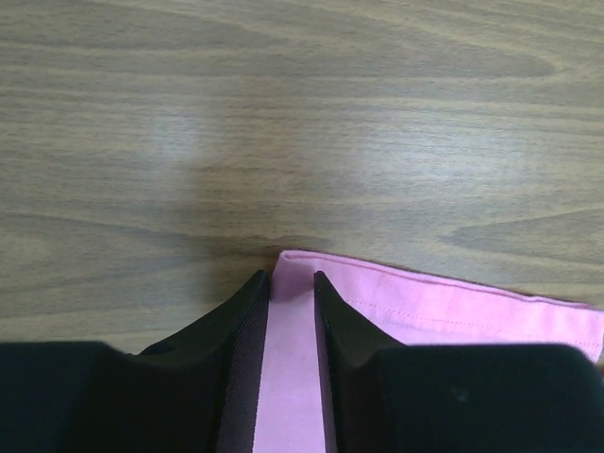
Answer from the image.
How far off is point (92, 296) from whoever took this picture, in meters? about 0.143 meters
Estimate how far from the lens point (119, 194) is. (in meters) about 0.134 meters
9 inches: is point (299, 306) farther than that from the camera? no
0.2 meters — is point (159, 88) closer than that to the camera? yes
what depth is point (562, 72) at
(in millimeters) about 150 millimeters
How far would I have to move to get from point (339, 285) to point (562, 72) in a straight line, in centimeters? about 12.7 centimeters
